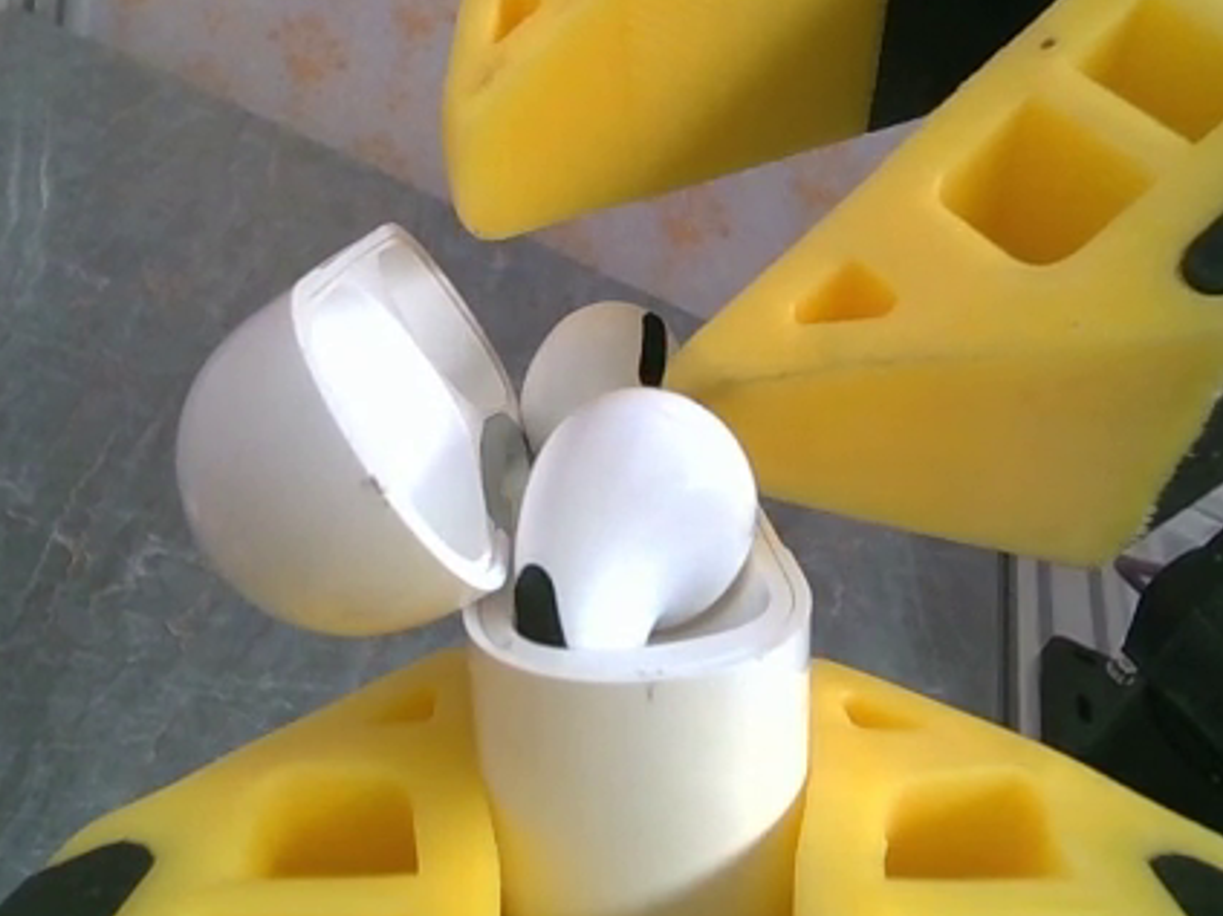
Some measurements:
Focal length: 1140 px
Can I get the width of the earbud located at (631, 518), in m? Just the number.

0.014

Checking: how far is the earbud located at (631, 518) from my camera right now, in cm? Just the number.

6.7

